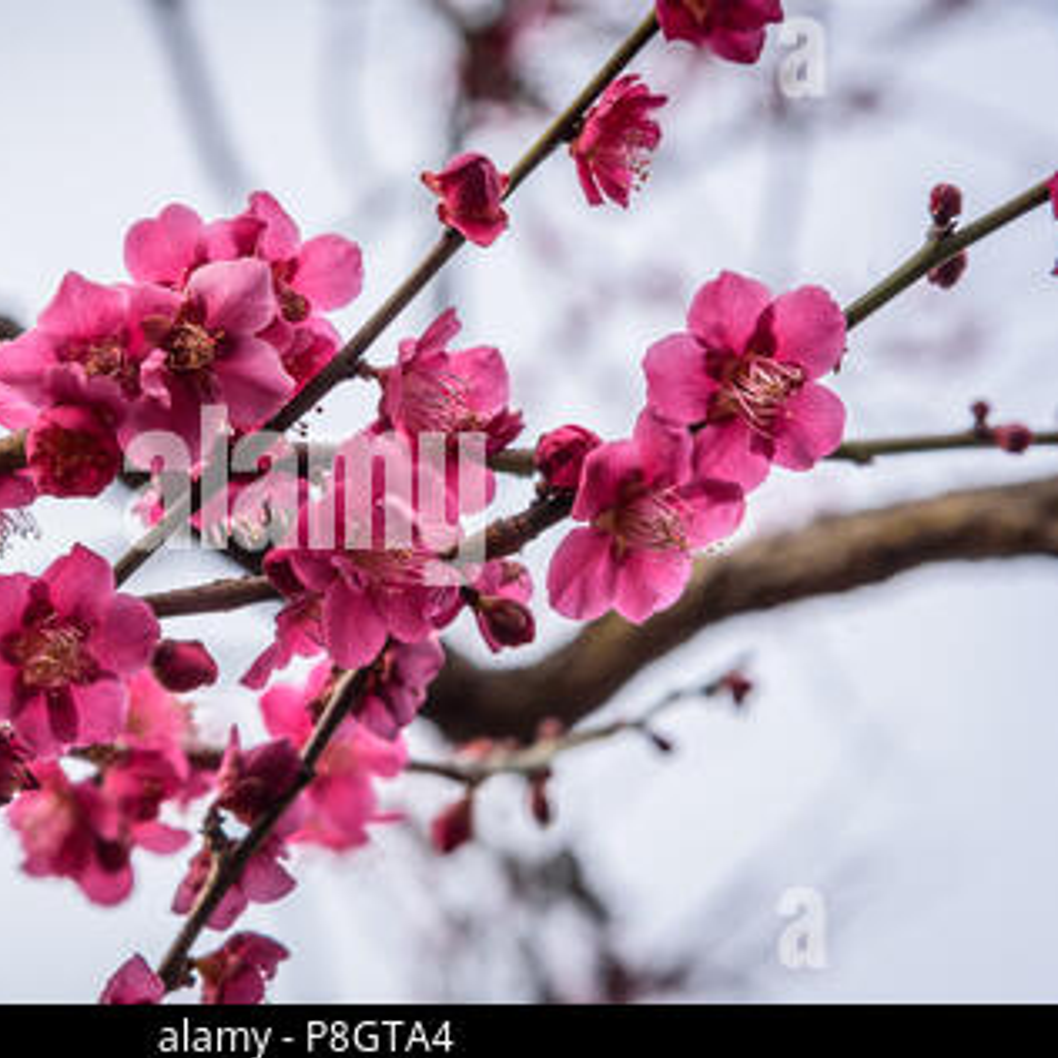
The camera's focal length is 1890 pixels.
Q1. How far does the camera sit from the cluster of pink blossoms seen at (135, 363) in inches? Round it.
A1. 8 in

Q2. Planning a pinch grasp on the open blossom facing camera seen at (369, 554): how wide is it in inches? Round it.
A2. 1 in

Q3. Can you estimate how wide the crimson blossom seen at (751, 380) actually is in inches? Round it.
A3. 1 in

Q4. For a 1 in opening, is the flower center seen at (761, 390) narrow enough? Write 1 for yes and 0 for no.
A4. 1

